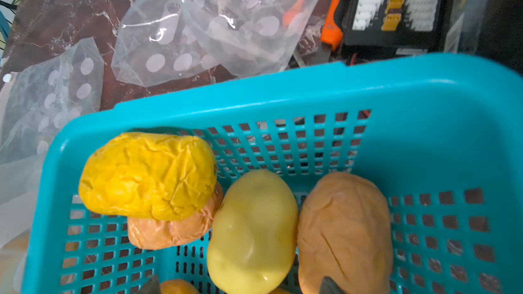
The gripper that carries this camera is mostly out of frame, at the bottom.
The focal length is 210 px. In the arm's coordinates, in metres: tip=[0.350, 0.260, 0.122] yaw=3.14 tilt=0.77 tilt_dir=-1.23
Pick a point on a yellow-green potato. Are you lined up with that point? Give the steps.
Yellow-green potato: at (253, 244)
Spot straight below the gripper: (263, 266)
Gap right in the picture ≈ -0.006 m
Gap up in the picture ≈ 0.013 m
Picture right, in the arm's axes = (cos(yaw), sin(yaw)) = (cos(3.14), sin(3.14)) = (-1.000, 0.002)
Picture up, in the arm's axes = (-sin(yaw), cos(yaw)) = (-0.002, -1.000)
Move = gap right × picture right + gap up × picture up = -0.006 × (-1.000, 0.002) + 0.013 × (-0.002, -1.000) = (0.006, -0.013) m
Target = tip + move = (0.350, 0.260) + (0.006, -0.013) = (0.356, 0.247) m
Distance to move = √(0.006² + (-0.013)²) = 0.014 m
Lined up (within 0.02 m)? 0.014 < 0.02, so yes
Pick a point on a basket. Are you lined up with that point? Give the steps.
Basket: at (433, 125)
Spot straight below the gripper: (263, 266)
Gap right in the picture ≈ 0.088 m
Gap up in the picture ≈ 0.066 m
Picture right, in the arm's axes = (cos(yaw), sin(yaw)) = (cos(3.14), sin(3.14)) = (-1.000, 0.002)
Picture up, in the arm's axes = (-sin(yaw), cos(yaw)) = (-0.002, -1.000)
Move = gap right × picture right + gap up × picture up = 0.088 × (-1.000, 0.002) + 0.066 × (-0.002, -1.000) = (-0.088, -0.066) m
Target = tip + move = (0.350, 0.260) + (-0.088, -0.066) = (0.262, 0.194) m
Distance to move = √((-0.088)² + (-0.066)²) = 0.110 m
Lined up (within 0.02 m)? 0.110 ≥ 0.02, so no
